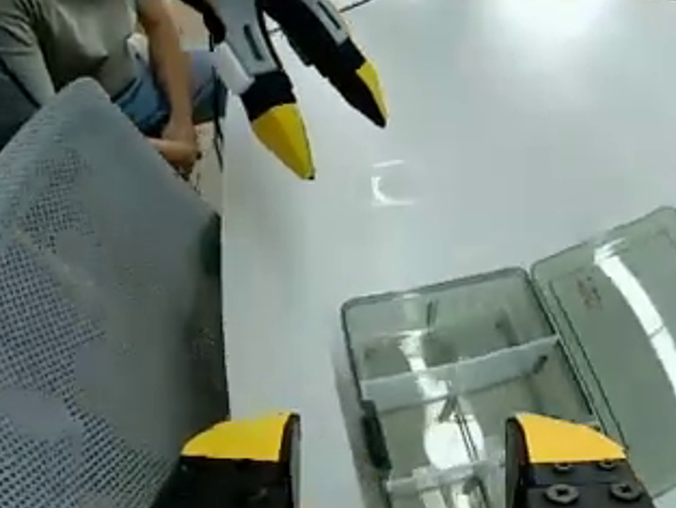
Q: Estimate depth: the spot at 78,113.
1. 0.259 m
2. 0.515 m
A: 1
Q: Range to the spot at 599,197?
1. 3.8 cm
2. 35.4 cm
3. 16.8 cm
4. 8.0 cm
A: 2
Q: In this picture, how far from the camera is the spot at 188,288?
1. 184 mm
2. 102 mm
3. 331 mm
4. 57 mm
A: 3
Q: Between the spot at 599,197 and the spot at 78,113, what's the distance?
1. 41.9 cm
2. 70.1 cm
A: 1
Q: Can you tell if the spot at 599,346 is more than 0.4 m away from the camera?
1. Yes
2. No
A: 2
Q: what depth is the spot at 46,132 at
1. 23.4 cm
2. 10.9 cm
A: 1
